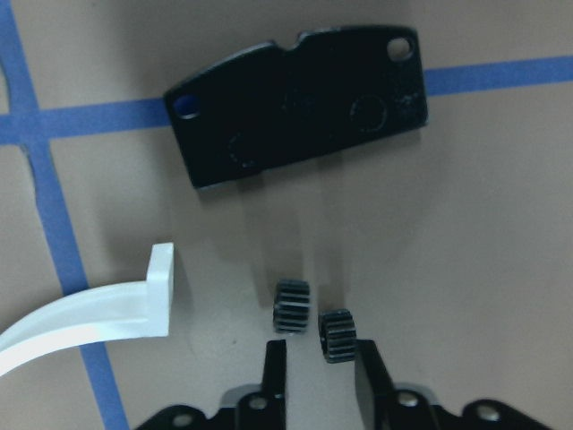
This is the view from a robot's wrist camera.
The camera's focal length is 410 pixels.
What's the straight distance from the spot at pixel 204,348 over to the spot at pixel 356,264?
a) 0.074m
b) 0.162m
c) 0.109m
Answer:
a
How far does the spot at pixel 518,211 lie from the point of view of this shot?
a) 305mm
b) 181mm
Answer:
b
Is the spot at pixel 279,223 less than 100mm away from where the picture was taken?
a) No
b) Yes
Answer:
a
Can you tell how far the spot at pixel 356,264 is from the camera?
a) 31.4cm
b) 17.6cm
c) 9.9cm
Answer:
b
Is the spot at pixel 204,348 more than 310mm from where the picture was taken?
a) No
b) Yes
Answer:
a
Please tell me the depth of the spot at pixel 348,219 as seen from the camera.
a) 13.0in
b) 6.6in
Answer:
b
